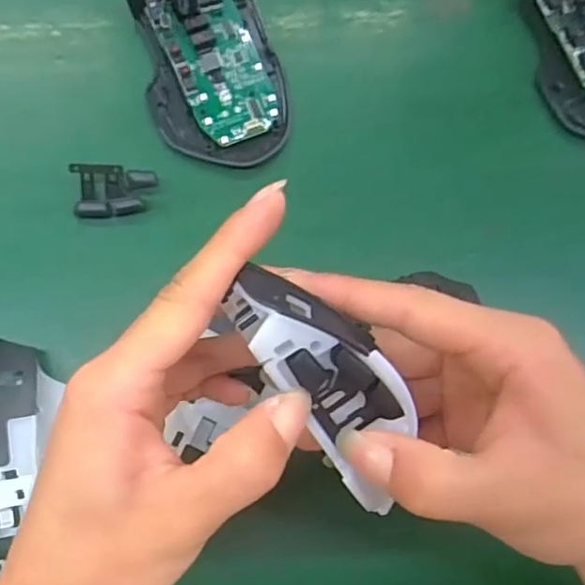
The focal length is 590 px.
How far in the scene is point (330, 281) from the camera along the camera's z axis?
219 millimetres

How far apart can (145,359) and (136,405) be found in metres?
0.014

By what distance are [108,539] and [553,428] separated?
0.471 feet

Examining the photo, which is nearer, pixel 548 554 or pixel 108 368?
pixel 108 368

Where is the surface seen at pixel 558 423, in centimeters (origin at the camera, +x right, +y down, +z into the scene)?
(8.4, 4.4, 19.7)

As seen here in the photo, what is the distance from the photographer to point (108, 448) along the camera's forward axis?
16.5 cm

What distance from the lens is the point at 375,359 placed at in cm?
19.6

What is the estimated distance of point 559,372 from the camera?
20.6 cm

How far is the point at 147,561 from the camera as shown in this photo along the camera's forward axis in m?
0.164

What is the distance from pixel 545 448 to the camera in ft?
0.629

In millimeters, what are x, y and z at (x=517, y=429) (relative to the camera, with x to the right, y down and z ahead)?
(72, 46, 196)

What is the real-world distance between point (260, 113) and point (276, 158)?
24 mm

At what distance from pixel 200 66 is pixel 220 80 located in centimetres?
1.3

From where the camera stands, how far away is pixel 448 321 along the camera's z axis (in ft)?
0.688

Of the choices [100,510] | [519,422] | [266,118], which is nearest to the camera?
[100,510]

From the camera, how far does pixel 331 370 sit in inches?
7.69

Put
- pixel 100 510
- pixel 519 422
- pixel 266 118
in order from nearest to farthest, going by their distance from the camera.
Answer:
1. pixel 100 510
2. pixel 519 422
3. pixel 266 118

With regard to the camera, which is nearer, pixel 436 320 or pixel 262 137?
pixel 436 320

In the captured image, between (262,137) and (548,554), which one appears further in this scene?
(262,137)

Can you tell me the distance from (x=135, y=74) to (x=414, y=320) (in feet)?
0.714

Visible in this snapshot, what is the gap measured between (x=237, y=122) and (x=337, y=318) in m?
0.163

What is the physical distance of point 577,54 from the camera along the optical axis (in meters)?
0.373

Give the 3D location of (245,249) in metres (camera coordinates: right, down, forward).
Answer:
(-0.016, -0.012, 0.189)
